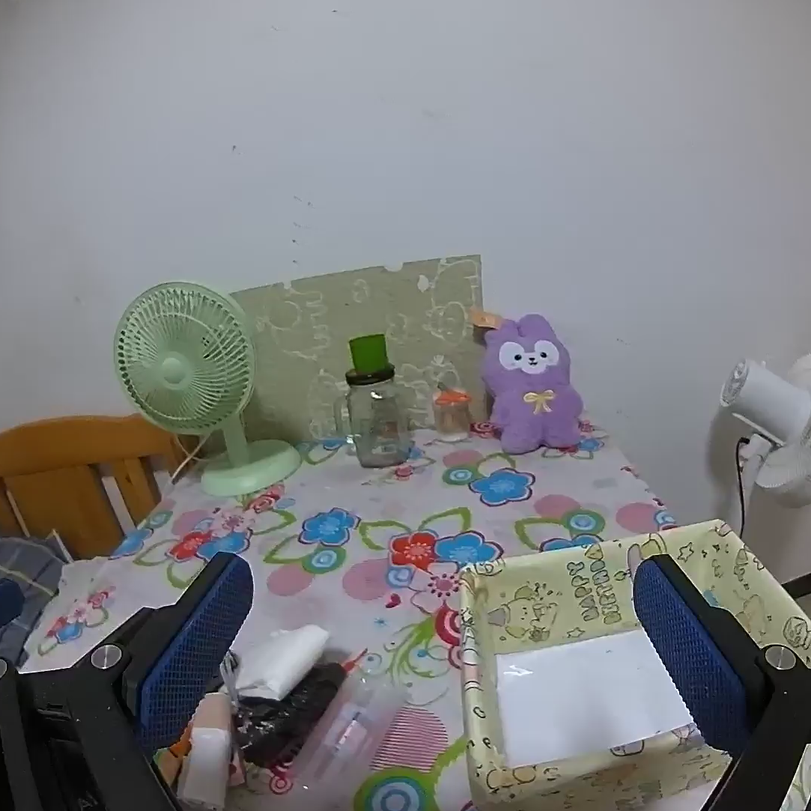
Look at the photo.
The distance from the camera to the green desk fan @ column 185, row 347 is 52 cm.
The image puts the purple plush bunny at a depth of 67 cm.
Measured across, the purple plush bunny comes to 12 cm.
